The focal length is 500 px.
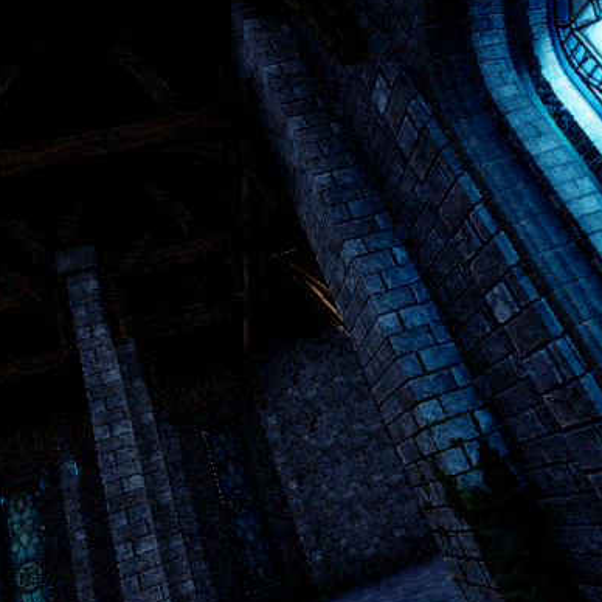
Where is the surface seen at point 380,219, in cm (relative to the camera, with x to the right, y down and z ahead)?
(72, -75, 467)

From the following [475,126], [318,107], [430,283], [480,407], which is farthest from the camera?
[318,107]

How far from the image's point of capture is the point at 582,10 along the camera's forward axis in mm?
2749

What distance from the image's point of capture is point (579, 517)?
10.9ft

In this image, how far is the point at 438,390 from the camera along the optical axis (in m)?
4.02

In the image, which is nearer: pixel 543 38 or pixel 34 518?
pixel 543 38

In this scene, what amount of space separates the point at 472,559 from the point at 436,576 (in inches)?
342

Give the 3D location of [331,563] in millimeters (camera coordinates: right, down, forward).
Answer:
(779, 7226, 13707)

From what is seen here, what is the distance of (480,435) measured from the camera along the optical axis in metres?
3.91

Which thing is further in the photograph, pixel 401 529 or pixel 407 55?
pixel 401 529

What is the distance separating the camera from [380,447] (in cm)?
1519

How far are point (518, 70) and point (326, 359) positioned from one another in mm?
13546

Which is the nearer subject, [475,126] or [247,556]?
[475,126]

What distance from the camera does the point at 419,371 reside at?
4074 millimetres

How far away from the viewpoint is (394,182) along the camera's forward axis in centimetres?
440

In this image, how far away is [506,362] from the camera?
3.59 meters

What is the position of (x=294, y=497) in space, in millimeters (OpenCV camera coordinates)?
(-251, 5640, 14255)

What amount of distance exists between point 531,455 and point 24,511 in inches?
584

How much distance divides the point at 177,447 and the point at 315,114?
1187 centimetres

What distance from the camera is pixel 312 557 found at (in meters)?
13.7

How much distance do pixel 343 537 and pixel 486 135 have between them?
13458mm

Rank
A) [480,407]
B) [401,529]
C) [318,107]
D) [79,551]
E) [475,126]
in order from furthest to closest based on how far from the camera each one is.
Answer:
[401,529] → [79,551] → [318,107] → [480,407] → [475,126]

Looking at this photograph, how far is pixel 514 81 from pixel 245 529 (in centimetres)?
1404
